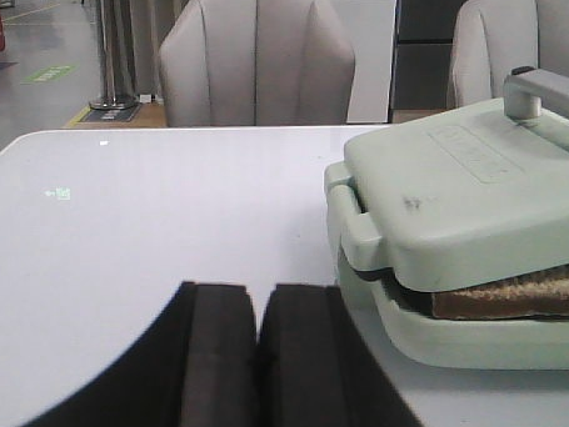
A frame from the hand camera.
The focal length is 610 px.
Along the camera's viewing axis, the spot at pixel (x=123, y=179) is 73 centimetres out.
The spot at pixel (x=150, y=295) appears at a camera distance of 49 centimetres.
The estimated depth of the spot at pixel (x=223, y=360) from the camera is 9 centimetres.
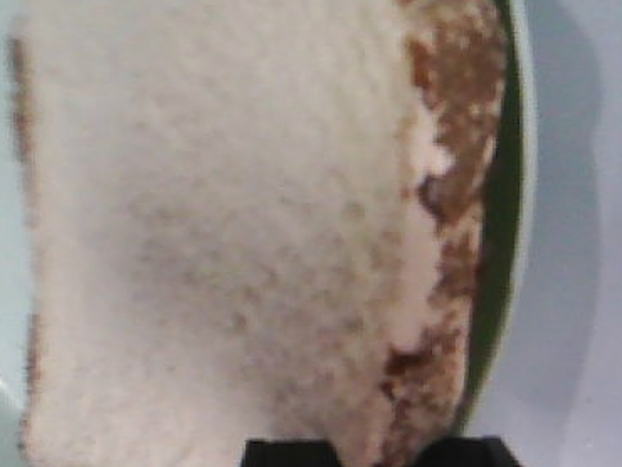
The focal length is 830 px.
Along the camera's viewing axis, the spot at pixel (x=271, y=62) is 13 centimetres out.
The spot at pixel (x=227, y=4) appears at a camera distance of 13 centimetres.
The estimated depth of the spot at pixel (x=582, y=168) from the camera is 13 centimetres.
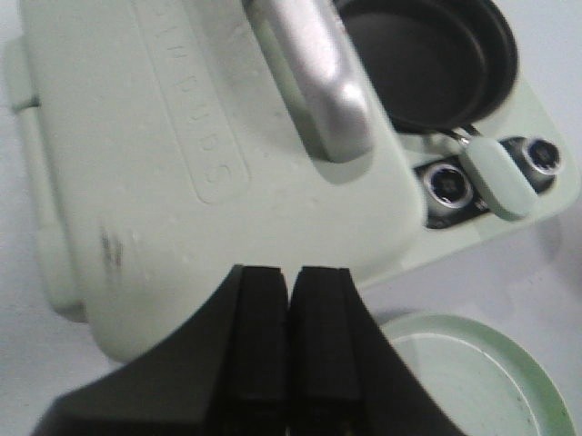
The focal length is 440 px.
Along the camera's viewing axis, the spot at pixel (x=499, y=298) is 36 centimetres out.
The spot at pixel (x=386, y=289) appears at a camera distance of 34 centimetres.
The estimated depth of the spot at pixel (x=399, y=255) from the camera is 21 centimetres.
